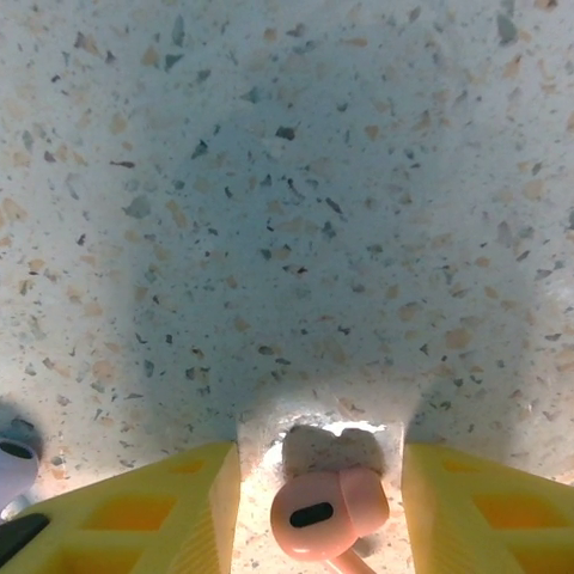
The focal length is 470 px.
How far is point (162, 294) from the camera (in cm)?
8.3
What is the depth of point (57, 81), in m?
0.071
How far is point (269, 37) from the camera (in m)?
0.068
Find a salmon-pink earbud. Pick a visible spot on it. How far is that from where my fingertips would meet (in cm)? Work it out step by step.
Where the fingertips would meet: pixel (320, 465), depth ≈ 9.3 cm
Salmon-pink earbud: pixel (324, 511), depth ≈ 8.3 cm
Forward = object depth - fingertip depth = 8.3 - 9.3 = -1.0 cm
Right of the fingertips ≈ 0.1 cm
Down from the fingertips ≈ 0.4 cm
Distance = √(forward² + right² + down²) = √((-1.0)² + 0.1² + 0.4²) = 1.1 cm
